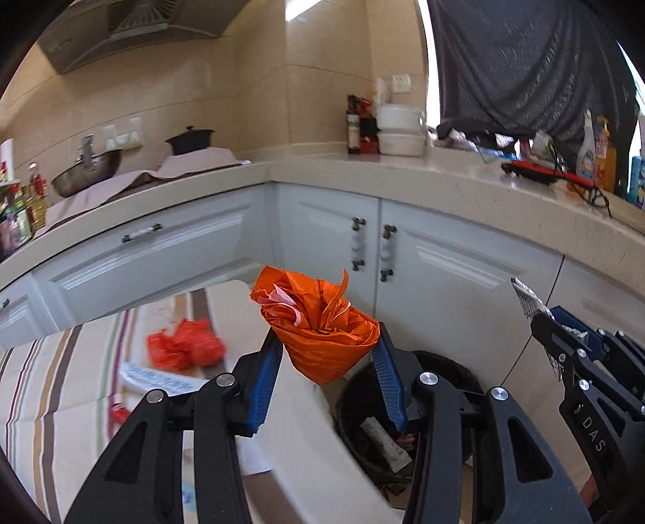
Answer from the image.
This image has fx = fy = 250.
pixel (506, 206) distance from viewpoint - 247 millimetres
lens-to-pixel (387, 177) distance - 384 millimetres
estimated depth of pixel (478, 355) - 380 millimetres
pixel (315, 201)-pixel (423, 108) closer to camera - pixel (315, 201)
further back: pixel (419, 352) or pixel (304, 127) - pixel (304, 127)
